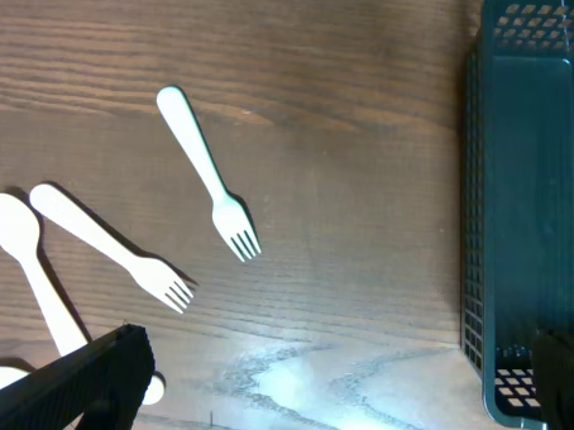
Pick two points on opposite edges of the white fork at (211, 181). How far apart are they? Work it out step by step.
Physical size ≈ 16.2 cm
Edges: (164, 87), (250, 258)
Size in the image = sqrt((250 - 164)^2 + (258 - 87)^2) = 191 px
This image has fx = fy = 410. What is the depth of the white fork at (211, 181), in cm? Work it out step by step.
Distance = focal length * physical size / size in the image = 410 * 16.2 / 191 = 34.8 cm
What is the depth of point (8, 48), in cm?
34.6
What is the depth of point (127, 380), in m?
0.09
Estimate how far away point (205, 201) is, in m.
0.34
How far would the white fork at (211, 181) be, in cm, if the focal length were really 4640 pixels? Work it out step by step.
Distance = focal length * physical size / size in the image = 4640 * 16.2 / 191 = 393.5 cm
